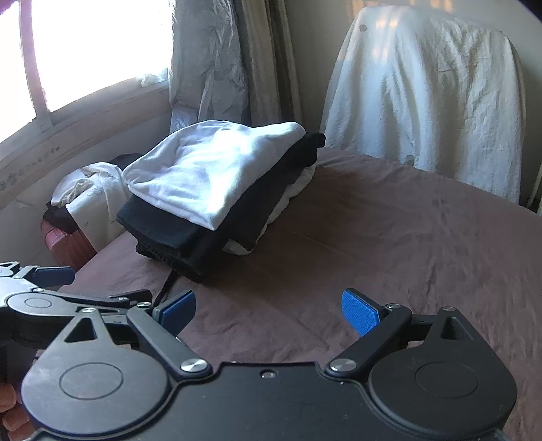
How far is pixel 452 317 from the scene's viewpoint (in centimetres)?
7.3

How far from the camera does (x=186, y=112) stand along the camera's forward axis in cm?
100.1

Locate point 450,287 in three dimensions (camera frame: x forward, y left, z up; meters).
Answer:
(0.331, -0.300, -0.096)

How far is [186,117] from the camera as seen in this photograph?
1007 millimetres

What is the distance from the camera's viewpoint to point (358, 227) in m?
0.463

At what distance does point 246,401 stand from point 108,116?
105.9 cm

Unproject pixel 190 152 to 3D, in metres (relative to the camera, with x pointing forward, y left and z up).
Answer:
(0.477, 0.163, 0.160)

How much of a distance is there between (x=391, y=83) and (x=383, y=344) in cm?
85.3

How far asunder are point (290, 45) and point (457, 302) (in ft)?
3.738

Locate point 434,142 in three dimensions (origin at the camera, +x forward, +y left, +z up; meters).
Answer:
(0.622, -0.510, 0.274)

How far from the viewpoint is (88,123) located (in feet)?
2.247

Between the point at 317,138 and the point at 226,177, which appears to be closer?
the point at 226,177

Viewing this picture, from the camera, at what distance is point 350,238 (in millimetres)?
445

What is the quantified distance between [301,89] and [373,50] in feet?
1.498

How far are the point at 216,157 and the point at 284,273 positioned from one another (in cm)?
24.4

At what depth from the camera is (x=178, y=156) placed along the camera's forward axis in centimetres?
48.0

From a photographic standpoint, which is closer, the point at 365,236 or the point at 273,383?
the point at 273,383

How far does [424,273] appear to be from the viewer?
0.361 metres

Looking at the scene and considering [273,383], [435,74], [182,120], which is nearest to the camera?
[273,383]

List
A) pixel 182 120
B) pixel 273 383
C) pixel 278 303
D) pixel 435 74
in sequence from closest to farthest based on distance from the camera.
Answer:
1. pixel 273 383
2. pixel 278 303
3. pixel 435 74
4. pixel 182 120

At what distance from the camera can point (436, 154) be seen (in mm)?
636

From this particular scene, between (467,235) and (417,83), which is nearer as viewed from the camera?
(467,235)

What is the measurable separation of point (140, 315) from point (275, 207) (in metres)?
0.439
